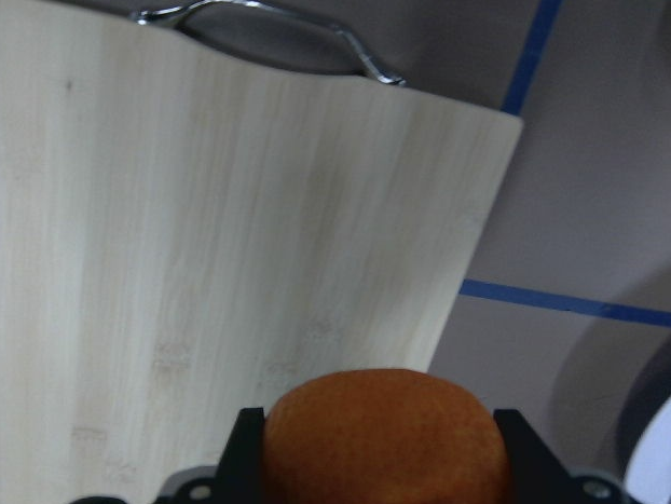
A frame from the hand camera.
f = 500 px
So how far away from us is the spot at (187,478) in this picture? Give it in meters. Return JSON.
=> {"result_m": 0.115}
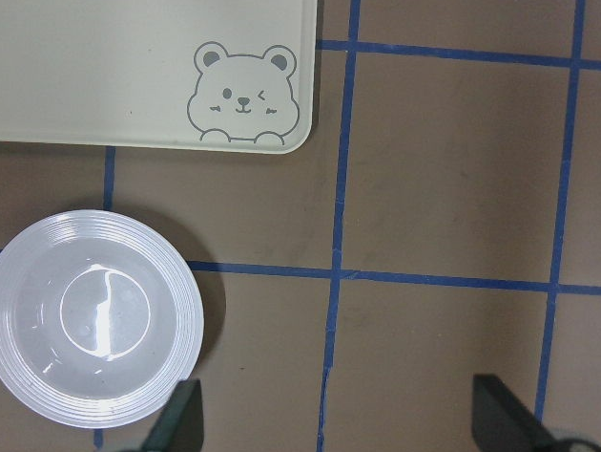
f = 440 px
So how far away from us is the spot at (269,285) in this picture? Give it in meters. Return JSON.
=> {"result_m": 0.476}
